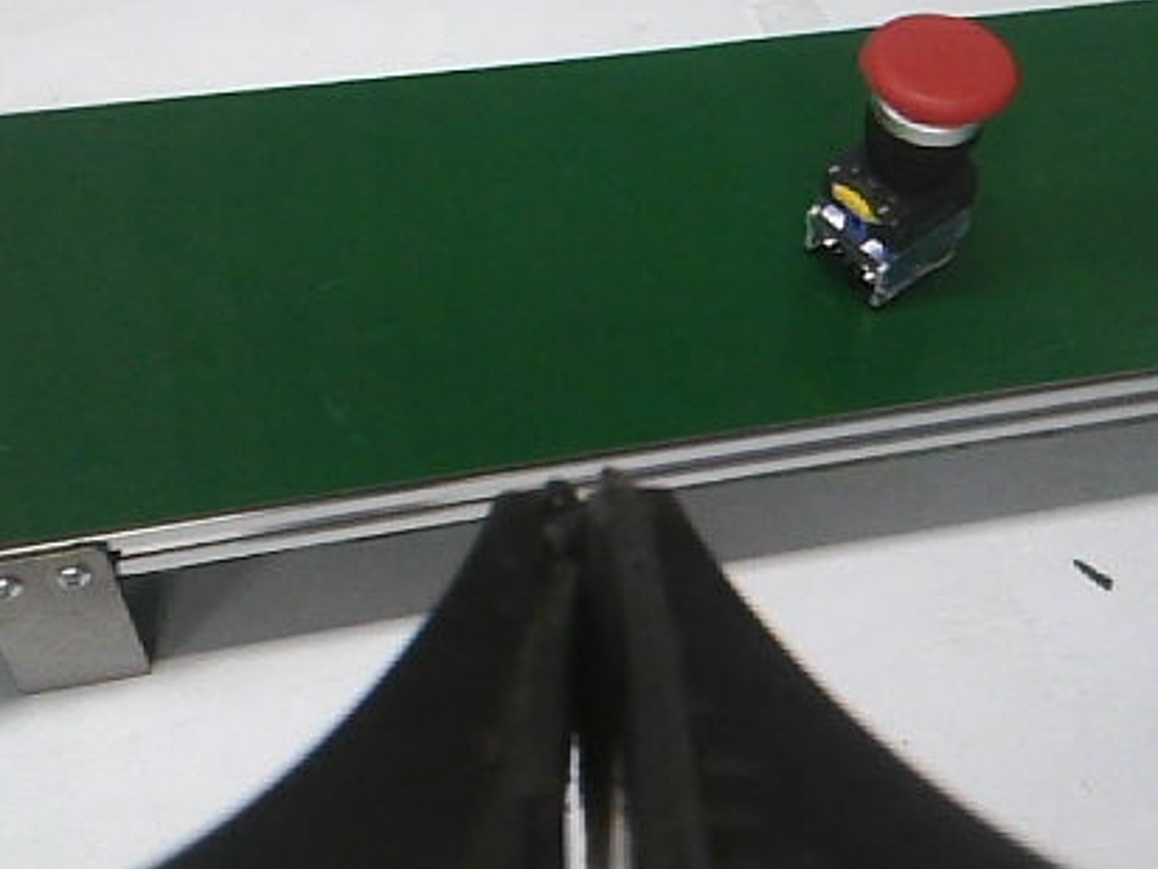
> What's the minimum gripper opening that fits around the red button (inches)? Just the number.
1.5
> From the camera, how far is the red button (inches)? Just the number.
13.7
> Estimate the camera's range to the green conveyor belt. Measure in inches. Just the number.
14.3
